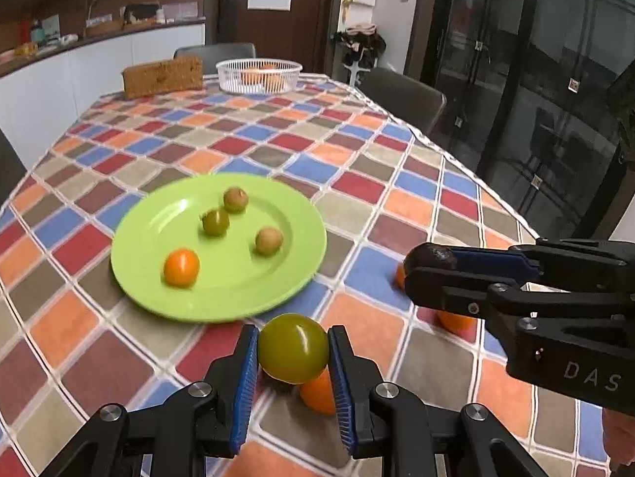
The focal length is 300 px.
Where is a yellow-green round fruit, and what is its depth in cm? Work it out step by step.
Location: (291, 345)
Edges: (293, 313), (293, 384)
Apparent span = 384 - 313 = 71 px
True span ~ 2.7 cm
Depth = focal length * true span / apparent span = 300 * 2.7 / 71 = 11.4 cm
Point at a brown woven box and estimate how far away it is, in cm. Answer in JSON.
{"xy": [177, 74], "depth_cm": 74.9}
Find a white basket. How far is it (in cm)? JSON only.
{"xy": [240, 74], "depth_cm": 70.1}
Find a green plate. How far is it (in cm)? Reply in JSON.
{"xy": [237, 283], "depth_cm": 26.8}
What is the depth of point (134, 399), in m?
0.184
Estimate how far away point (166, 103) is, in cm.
69.1
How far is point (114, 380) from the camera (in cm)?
19.2
